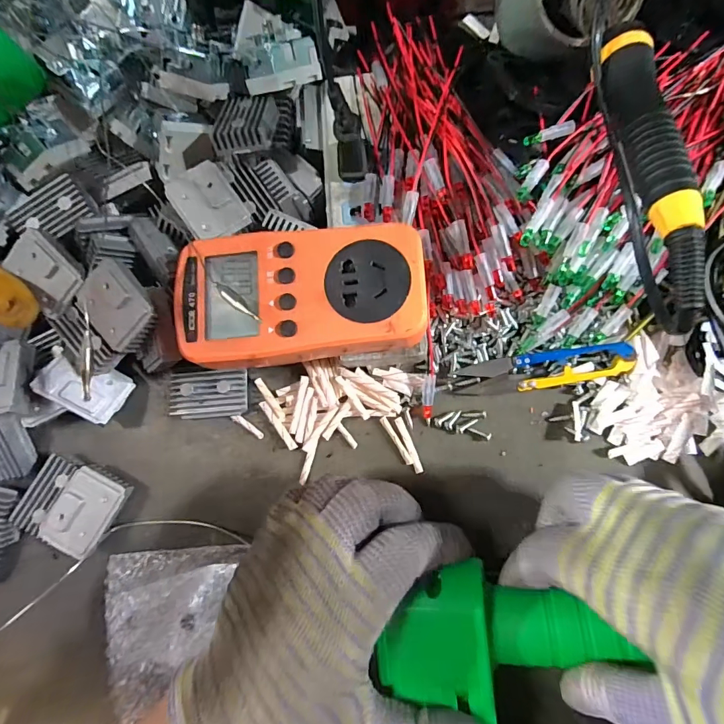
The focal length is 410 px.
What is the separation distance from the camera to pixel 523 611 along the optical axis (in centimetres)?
18.4

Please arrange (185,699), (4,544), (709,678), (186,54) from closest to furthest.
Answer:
1. (709,678)
2. (185,699)
3. (186,54)
4. (4,544)

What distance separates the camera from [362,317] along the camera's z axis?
20.0cm

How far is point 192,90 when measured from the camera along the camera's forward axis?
0.23 m

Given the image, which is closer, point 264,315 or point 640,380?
point 264,315

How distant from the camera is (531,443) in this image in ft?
0.82

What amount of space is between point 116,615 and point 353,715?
150mm

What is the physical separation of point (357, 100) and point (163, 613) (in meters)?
0.32

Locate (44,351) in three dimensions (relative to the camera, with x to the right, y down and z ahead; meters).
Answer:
(-0.205, -0.007, 0.266)

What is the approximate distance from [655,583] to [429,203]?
7.71 inches

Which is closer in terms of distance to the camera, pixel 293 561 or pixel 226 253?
pixel 293 561

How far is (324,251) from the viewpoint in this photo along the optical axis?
207 mm

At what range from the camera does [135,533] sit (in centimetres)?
25.8

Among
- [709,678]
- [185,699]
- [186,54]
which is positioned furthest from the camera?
[186,54]

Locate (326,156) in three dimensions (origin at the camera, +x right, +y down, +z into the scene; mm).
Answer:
(-22, -127, 255)

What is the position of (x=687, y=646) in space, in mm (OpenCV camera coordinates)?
(97, 85, 123)

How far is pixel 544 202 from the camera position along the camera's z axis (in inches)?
8.64

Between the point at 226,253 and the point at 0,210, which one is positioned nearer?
the point at 226,253

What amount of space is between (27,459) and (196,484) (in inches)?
4.22

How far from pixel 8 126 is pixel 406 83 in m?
0.23

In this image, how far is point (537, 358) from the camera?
0.827ft

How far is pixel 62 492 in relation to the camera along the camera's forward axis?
24.2 centimetres

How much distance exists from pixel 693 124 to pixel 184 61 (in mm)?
278
